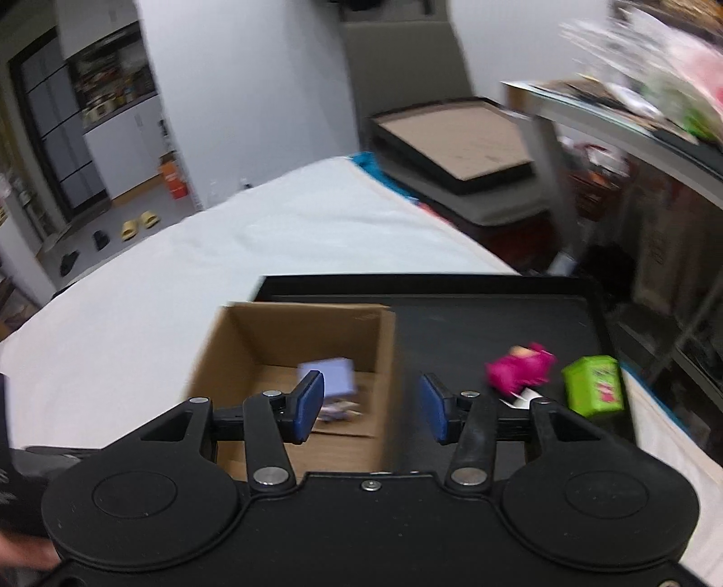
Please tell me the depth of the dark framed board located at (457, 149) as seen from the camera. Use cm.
67.1

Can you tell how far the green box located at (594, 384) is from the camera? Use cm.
23.4

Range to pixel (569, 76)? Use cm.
55.5

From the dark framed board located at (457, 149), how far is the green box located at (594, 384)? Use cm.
59.2

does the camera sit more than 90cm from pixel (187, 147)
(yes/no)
yes

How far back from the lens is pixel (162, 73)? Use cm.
97.8

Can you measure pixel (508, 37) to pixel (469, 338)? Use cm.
81.8

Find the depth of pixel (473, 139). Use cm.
70.2

